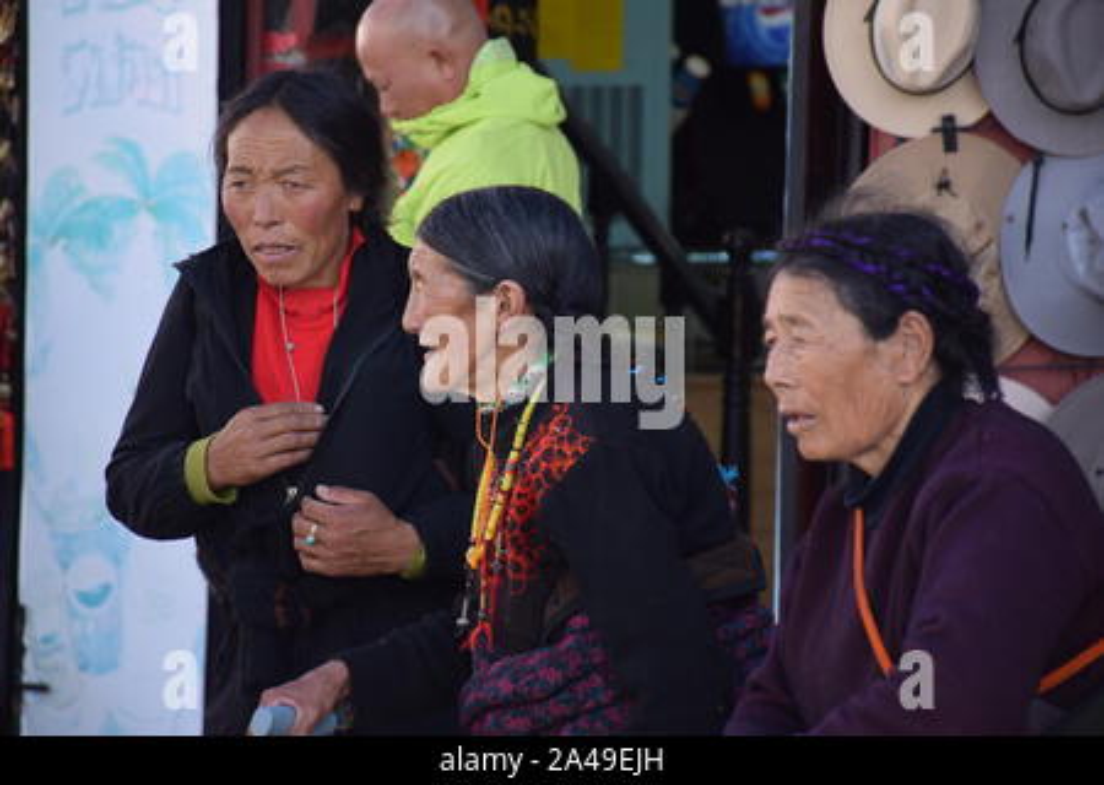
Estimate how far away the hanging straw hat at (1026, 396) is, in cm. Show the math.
Edges: (999, 382), (1052, 412)
Real size ≈ 10.9 cm
Size in pixels = √((1052 − 999)² + (412 − 382)²) = 61 px
Focal length ≈ 3800 px
Depth = focal length × real size / size in pixels = 3800 × 10.9 / 61 = 679.0 cm
